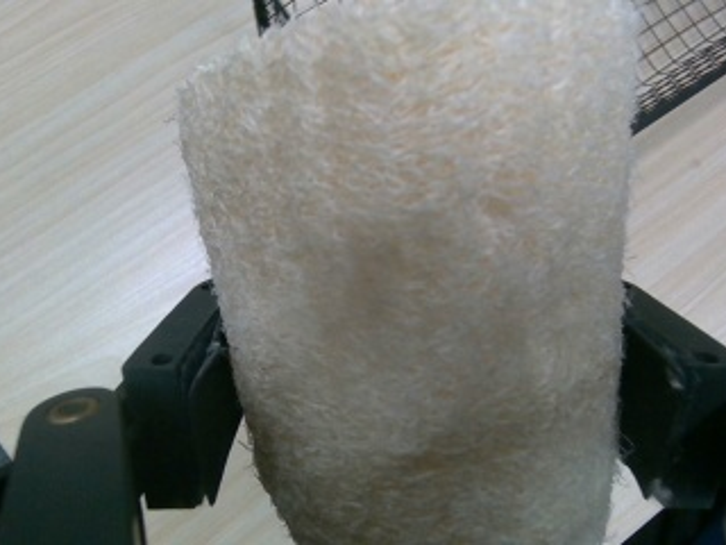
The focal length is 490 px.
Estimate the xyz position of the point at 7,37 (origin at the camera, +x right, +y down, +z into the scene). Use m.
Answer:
(-0.185, -0.122, 0.254)

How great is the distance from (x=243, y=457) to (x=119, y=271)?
118 mm

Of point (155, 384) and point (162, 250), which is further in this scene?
point (162, 250)

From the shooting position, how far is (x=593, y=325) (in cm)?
6.3

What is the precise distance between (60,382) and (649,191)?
0.35 metres

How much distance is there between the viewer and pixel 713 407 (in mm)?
68

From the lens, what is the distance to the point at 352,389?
6.1 cm

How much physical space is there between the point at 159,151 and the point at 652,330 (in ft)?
0.82

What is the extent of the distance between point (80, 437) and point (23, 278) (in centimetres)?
23.9

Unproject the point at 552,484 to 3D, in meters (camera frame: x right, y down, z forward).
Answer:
(0.026, 0.029, 0.067)

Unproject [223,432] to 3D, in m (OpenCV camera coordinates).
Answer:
(-0.023, 0.026, 0.079)

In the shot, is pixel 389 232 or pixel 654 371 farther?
pixel 654 371

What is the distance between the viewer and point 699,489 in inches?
2.84

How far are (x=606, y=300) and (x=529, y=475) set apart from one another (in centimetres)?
2.5

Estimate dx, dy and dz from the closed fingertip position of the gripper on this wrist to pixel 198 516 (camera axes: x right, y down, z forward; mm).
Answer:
(-96, 121, 144)

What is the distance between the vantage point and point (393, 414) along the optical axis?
0.199 feet

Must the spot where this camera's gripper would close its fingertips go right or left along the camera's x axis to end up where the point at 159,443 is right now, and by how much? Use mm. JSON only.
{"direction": "left", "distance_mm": 38}

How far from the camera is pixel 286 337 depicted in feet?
0.20

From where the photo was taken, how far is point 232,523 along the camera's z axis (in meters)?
0.26

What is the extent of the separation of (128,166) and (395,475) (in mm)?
248

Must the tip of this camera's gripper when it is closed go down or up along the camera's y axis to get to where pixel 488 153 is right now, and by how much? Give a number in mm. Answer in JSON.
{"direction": "up", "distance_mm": 20}

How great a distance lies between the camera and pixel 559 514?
2.69 inches

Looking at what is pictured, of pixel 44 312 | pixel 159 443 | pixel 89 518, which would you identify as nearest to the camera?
pixel 89 518

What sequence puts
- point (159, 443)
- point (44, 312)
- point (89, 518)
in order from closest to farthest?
point (89, 518), point (159, 443), point (44, 312)

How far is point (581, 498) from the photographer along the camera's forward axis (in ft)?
0.23

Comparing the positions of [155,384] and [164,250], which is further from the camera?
[164,250]

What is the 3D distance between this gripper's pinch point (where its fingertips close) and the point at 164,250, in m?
0.19
